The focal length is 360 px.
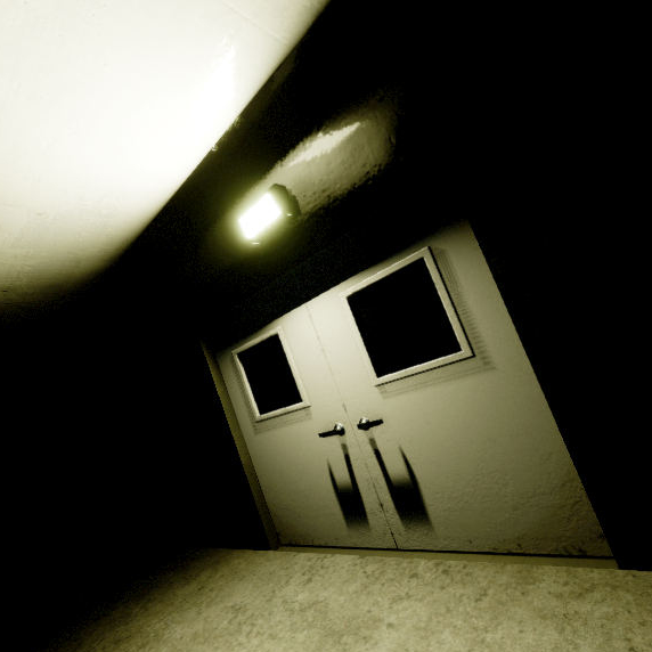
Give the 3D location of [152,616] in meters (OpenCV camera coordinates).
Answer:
(-1.61, 2.69, 3.39)

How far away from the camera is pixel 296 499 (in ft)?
11.8

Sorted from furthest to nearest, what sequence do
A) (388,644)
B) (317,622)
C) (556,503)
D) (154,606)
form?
1. (154,606)
2. (317,622)
3. (556,503)
4. (388,644)

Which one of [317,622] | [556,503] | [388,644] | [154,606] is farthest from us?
[154,606]

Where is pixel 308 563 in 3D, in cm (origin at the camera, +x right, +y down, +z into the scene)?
(-15, 212, 324)

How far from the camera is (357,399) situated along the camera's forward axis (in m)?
2.97

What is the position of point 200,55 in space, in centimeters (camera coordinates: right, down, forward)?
(-72, -155, 211)

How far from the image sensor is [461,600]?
2.14 metres

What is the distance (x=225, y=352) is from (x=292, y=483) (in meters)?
1.53

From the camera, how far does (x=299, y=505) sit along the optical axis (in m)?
3.59

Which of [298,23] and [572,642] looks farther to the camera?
[298,23]

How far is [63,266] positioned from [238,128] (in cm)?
243

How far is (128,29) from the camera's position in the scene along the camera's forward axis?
185cm

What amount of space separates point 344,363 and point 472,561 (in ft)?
5.41

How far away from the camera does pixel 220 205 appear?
11.5 feet

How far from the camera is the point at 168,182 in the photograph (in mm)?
3107

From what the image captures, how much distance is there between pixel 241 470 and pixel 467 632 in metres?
2.60

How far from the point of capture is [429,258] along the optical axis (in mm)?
2426

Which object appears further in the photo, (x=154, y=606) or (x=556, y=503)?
(x=154, y=606)

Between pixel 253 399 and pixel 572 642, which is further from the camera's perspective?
pixel 253 399

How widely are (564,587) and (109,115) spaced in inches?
149

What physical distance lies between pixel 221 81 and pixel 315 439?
2829mm

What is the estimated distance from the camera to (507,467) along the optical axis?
7.60ft
